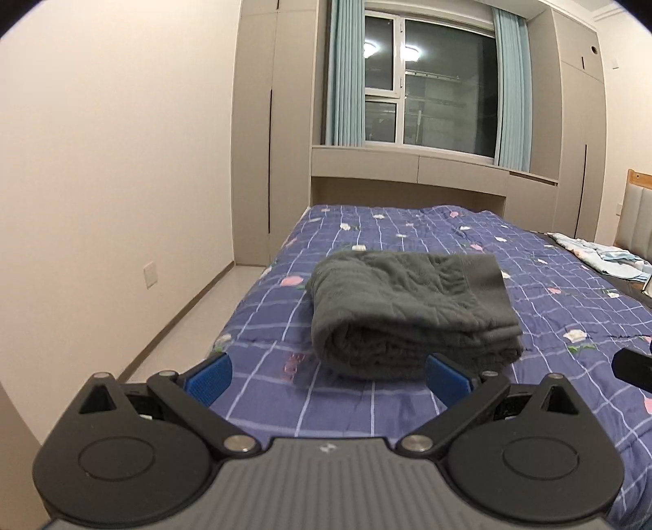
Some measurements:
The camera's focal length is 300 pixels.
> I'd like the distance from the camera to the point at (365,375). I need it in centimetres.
I'd estimate 31.7 cm.
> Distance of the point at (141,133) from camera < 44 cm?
No
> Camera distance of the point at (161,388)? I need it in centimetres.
Somewhere near 8.0 cm.
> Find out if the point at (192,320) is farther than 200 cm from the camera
No
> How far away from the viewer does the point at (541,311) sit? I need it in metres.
The camera is 0.487 m from the point at (541,311).
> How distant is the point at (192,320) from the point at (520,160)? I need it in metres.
My estimate is 2.659 m.
